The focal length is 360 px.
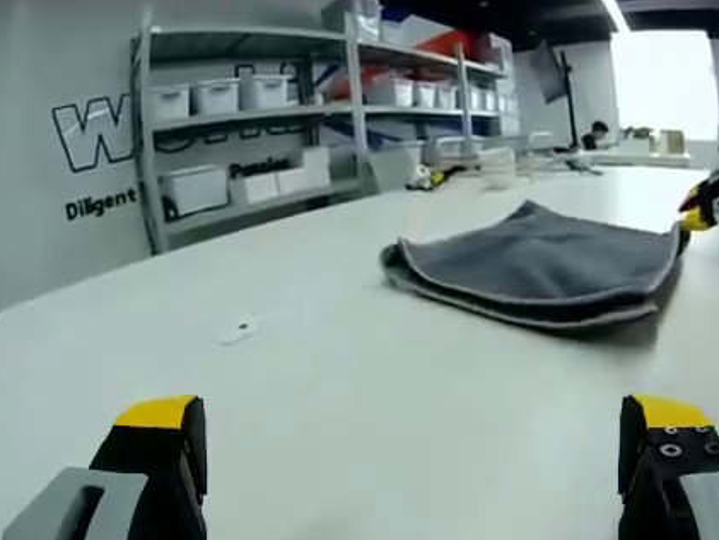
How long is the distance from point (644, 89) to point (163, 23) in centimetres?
651.3

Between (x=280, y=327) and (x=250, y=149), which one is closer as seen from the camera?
(x=280, y=327)

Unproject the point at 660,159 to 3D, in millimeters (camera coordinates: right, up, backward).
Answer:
(2578, 931, -2233)

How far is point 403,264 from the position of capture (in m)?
0.439

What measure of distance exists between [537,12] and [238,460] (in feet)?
19.407

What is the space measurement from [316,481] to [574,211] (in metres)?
0.715

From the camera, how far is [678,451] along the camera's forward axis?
57mm

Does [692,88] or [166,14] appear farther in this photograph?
[692,88]

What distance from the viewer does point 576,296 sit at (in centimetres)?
28.2

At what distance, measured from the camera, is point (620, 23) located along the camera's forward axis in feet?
10.262

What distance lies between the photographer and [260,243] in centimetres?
77.2

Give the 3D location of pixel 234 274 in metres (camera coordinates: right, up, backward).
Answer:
(-0.203, -0.009, -0.566)

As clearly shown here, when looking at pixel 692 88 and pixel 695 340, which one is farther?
pixel 692 88

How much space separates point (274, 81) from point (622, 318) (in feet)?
7.776

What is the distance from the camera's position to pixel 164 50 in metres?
1.769

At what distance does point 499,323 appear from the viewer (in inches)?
11.79

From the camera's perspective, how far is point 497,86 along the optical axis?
445.5 centimetres

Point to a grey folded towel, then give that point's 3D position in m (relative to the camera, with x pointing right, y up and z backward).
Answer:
(540,265), at (0.193, 0.003, -0.355)

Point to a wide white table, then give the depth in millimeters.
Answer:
(369, 416), 218 millimeters
